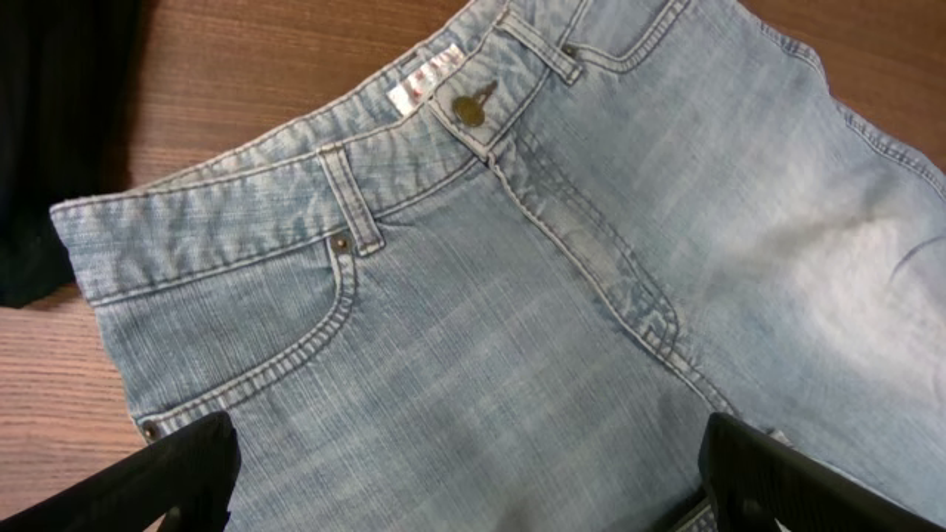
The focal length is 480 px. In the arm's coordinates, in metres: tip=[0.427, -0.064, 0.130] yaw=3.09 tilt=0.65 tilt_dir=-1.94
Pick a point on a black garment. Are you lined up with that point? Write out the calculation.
Black garment: pixel (67, 37)
Spot straight below the gripper: (402, 382)
Error right in the image ≈ -0.137 m
Error up in the image ≈ 0.134 m
Image right, in the arm's axes = (cos(yaw), sin(yaw)) = (cos(3.09), sin(3.09)) = (-0.999, 0.052)
Image up, in the arm's axes = (-sin(yaw), cos(yaw)) = (-0.052, -0.999)
Move = error right × image right + error up × image up = -0.137 × (-0.999, 0.052) + 0.134 × (-0.052, -0.999) = (0.130, -0.141) m
Goal = tip + move = (0.427, -0.064) + (0.130, -0.141) = (0.557, -0.205) m
Length of the move = √(0.130² + (-0.141)²) = 0.192 m
Lined up (within 0.02 m)? 0.192 ≥ 0.02, so no
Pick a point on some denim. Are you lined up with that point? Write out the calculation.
Denim: pixel (642, 257)
Spot straight below the gripper: (402, 382)
Error right in the image ≈ 0.132 m
Error up in the image ≈ 0.067 m
Image right, in the arm's axes = (cos(yaw), sin(yaw)) = (cos(3.09), sin(3.09)) = (-0.999, 0.052)
Image up, in the arm's axes = (-sin(yaw), cos(yaw)) = (-0.052, -0.999)
Move = error right × image right + error up × image up = 0.132 × (-0.999, 0.052) + 0.067 × (-0.052, -0.999) = (-0.135, -0.060) m
Goal = tip + move = (0.427, -0.064) + (-0.135, -0.060) = (0.292, -0.124) m
Length of the move = √((-0.135)² + (-0.060)²) = 0.148 m
Lined up (within 0.02 m)? 0.148 ≥ 0.02, so no
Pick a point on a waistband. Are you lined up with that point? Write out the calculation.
Waistband: pixel (356, 160)
Spot straight below the gripper: (402, 382)
Error right in the image ≈ -0.026 m
Error up in the image ≈ 0.107 m
Image right, in the arm's axes = (cos(yaw), sin(yaw)) = (cos(3.09), sin(3.09)) = (-0.999, 0.052)
Image up, in the arm's axes = (-sin(yaw), cos(yaw)) = (-0.052, -0.999)
Move = error right × image right + error up × image up = -0.026 × (-0.999, 0.052) + 0.107 × (-0.052, -0.999) = (0.020, -0.108) m
Goal = tip + move = (0.427, -0.064) + (0.020, -0.108) = (0.447, -0.172) m
Length of the move = √(0.020² + (-0.108)²) = 0.110 m
Lined up (within 0.02 m)? 0.110 ≥ 0.02, so no
